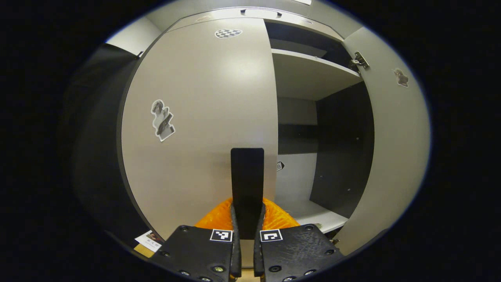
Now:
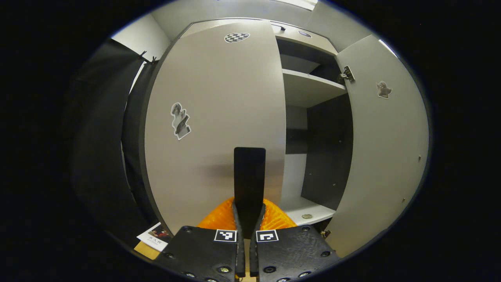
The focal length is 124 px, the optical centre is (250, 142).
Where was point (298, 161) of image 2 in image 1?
[306, 162]
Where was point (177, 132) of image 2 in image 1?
[159, 133]
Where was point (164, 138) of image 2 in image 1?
[144, 139]
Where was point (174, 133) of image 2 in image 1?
[156, 134]
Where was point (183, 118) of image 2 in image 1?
[165, 117]
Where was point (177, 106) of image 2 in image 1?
[158, 104]
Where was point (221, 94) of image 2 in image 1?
[207, 86]
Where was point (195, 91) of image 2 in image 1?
[177, 85]
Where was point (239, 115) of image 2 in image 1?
[228, 109]
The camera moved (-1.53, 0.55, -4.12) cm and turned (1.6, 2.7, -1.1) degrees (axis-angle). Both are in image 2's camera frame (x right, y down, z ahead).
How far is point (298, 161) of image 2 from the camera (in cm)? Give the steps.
Match in image 1: (306, 162)
Lens distortion: too large to triangulate
Depth ≈ 51.9 cm
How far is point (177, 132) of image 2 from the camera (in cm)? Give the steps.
Match in image 1: (159, 133)
Lens distortion: too large to triangulate
Depth ≈ 17.2 cm
